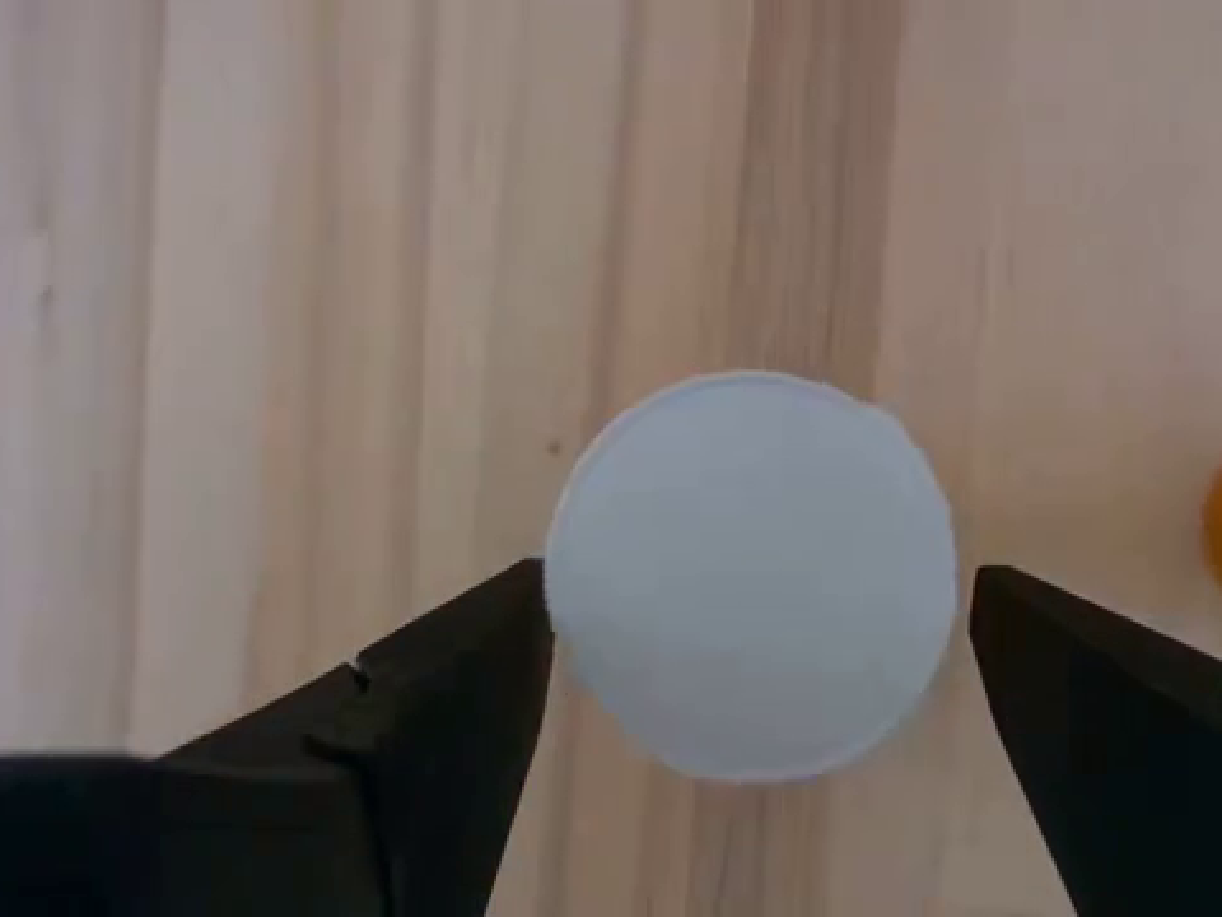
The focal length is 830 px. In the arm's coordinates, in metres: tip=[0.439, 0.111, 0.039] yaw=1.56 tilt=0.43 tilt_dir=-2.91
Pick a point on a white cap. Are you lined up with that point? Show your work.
White cap: pixel (754, 538)
Where the gripper would land: (783, 611)
Error right in the picture ≈ -0.002 m
Error up in the picture ≈ 0.010 m
Picture right, in the arm's axes = (cos(yaw), sin(yaw)) = (cos(1.56), sin(1.56)) = (0.011, 1.000)
Picture up, in the arm's axes = (-sin(yaw), cos(yaw)) = (-1.000, 0.011)
Move = error right · picture right + error up · picture up = -0.002 · (0.011, 1.000) + 0.010 · (-1.000, 0.011) = (-0.010, -0.002) m
Goal = tip + move = (0.439, 0.111) + (-0.010, -0.002) = (0.429, 0.109) m
Distance to move = √((-0.010)² + (-0.002)²) = 0.010 m
Lined up (within 0.02 m)? 0.010 < 0.02, so yes
